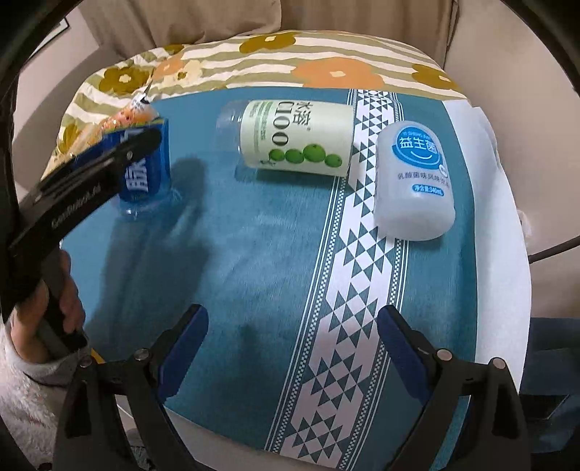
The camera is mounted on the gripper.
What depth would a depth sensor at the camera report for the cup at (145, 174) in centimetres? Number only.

14.7

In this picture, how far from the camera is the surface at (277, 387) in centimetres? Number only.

13.6

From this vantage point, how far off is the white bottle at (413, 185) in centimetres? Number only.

11.5

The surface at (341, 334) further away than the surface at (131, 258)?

No.

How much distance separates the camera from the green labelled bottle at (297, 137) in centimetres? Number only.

14.4

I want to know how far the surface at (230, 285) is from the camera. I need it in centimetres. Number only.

16.5

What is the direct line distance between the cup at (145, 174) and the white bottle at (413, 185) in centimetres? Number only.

19.5

